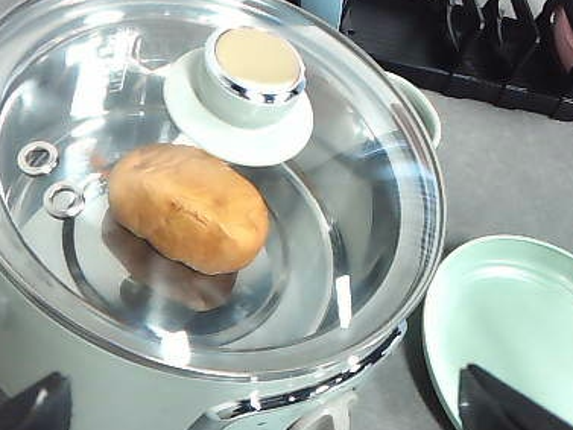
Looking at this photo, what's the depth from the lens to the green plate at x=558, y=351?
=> 52.4cm
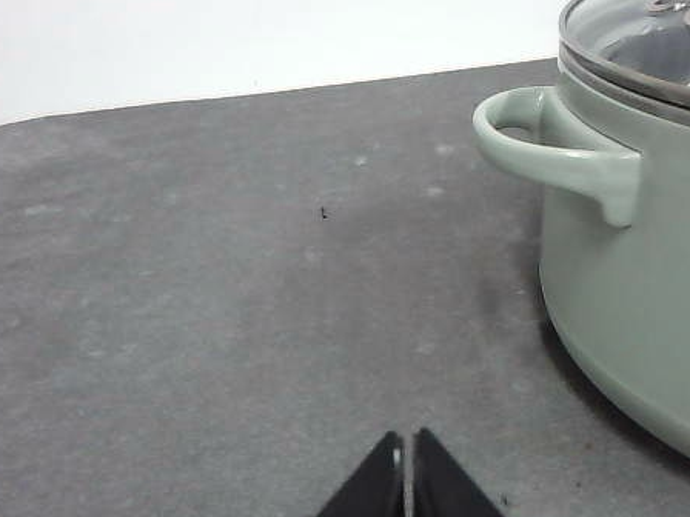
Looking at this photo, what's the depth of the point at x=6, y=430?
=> 33.2cm
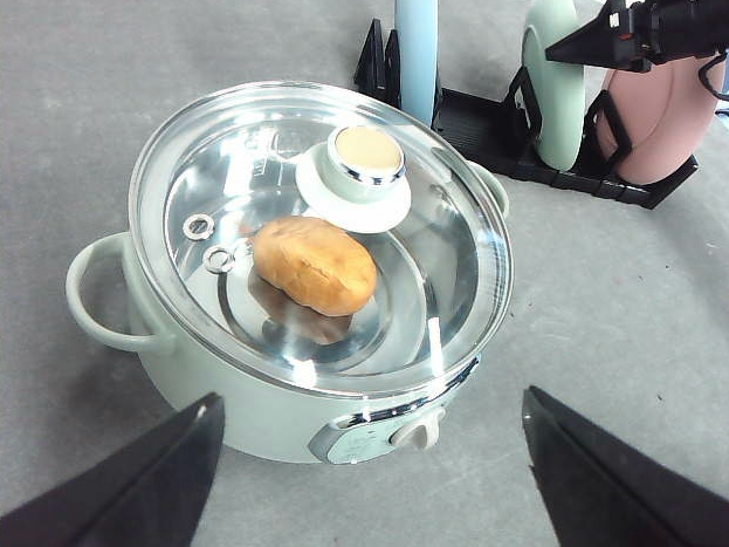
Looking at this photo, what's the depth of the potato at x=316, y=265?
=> 36.4cm
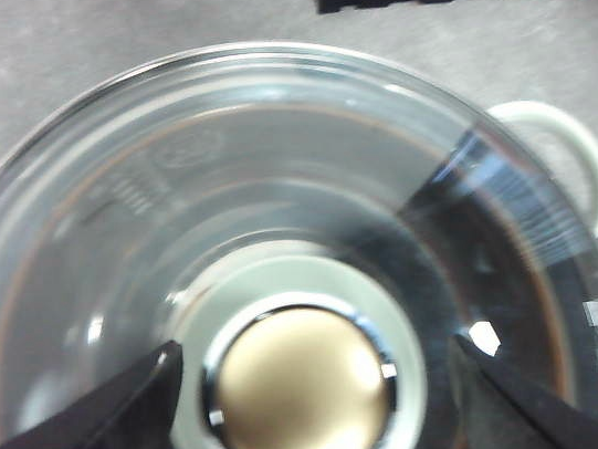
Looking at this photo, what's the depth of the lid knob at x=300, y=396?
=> 11.3cm
